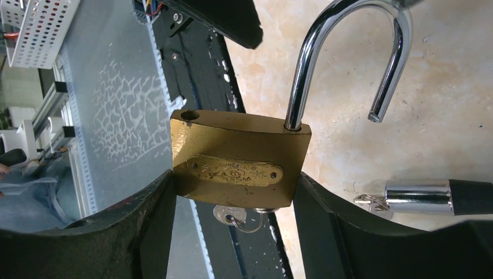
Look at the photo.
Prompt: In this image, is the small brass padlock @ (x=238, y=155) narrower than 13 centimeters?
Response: yes

